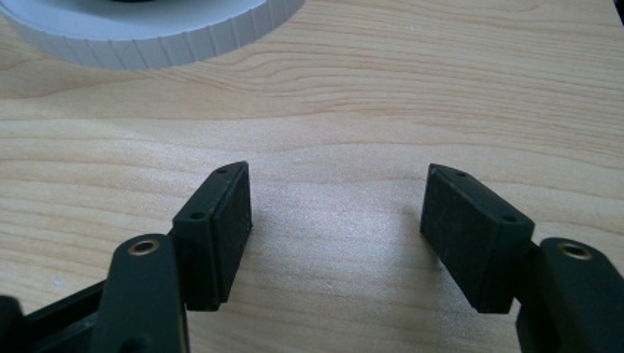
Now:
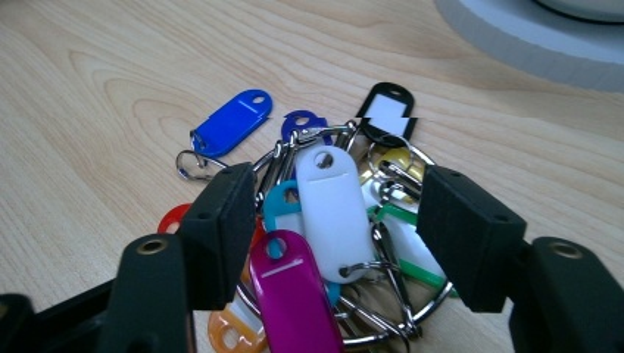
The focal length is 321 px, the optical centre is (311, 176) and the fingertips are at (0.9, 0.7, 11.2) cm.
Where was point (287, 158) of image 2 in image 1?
out of view
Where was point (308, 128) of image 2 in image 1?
out of view
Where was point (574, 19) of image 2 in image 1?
[117, 2]
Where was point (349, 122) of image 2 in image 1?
out of view
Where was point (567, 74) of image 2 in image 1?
[115, 59]
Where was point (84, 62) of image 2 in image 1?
out of view
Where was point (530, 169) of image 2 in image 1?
[49, 179]
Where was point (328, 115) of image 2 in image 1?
out of view
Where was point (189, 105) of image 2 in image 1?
out of view
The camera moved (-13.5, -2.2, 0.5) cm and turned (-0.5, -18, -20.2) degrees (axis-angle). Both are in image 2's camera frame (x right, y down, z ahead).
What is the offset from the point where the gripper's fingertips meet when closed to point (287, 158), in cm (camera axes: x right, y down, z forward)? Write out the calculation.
Same point in image 1: out of view, so can't triangulate
Estimated depth ≈ 12.7 cm
Right of the camera = (x − centre x) × depth / focal length = (287 − 311) × 12.7 / 321 = -0.9 cm
Down from the camera = (y − centre y) × depth / focal length = (158 − 176) × 12.7 / 321 = -0.7 cm
From the fingertips = (right, down, depth) − fingertips = (-0.9, -0.7, 12.7) − (0.9, 0.7, 11.2) = (-1.8, -1.4, 1.5) cm
Between the fingers? no
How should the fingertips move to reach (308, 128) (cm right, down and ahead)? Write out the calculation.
Same point in image 1: out of view, so can't triangulate
Estimated depth ≈ 14.7 cm
Right of the camera = (x − centre x) × depth / focal length = (308 − 311) × 14.7 / 321 = -0.1 cm
Down from the camera = (y − centre y) × depth / focal length = (128 − 176) × 14.7 / 321 = -2.2 cm
From the fingertips = (right, down, depth) − fingertips = (-0.1, -2.2, 14.7) − (0.9, 0.7, 11.2) = (-1.0, -2.9, 3.5) cm
Between the fingers? no
